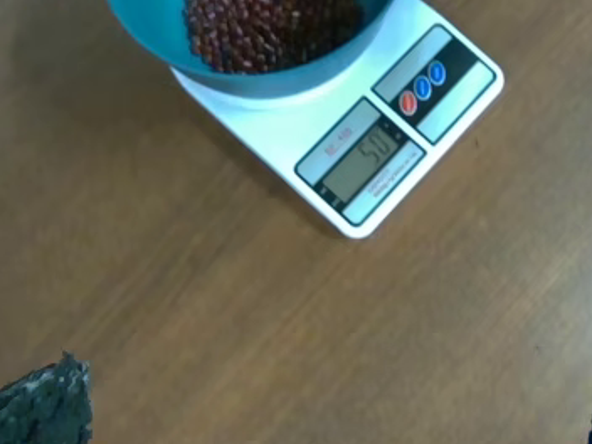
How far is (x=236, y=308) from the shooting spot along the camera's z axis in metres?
0.351

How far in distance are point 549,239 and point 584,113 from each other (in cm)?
9.4

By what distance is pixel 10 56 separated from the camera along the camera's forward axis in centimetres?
41.2

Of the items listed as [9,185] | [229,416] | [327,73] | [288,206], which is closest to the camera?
[327,73]

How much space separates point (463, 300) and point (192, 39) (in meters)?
0.237

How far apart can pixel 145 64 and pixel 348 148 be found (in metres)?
0.164

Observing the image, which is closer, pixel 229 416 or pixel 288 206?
pixel 229 416

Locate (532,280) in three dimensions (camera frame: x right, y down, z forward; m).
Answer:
(0.150, 0.037, 0.333)

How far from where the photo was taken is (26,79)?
0.406 meters

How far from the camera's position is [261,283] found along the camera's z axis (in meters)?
0.352

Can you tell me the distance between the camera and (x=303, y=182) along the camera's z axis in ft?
1.127

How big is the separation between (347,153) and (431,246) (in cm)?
8.0

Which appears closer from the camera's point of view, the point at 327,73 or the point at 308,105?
the point at 327,73

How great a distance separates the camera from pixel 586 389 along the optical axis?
0.315 m

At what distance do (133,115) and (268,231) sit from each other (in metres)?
0.127

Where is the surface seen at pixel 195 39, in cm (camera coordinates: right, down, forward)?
(-6.2, -11.5, 34.9)

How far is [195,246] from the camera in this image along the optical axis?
363 millimetres

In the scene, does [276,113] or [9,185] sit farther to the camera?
[9,185]

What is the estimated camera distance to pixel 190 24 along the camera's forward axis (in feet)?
1.156

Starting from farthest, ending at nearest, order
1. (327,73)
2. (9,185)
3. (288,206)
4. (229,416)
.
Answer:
(9,185) → (288,206) → (229,416) → (327,73)

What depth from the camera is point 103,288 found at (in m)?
0.363

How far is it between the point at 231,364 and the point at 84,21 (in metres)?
0.271

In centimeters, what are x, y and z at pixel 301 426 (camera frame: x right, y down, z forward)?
(0.4, 12.2, 33.0)
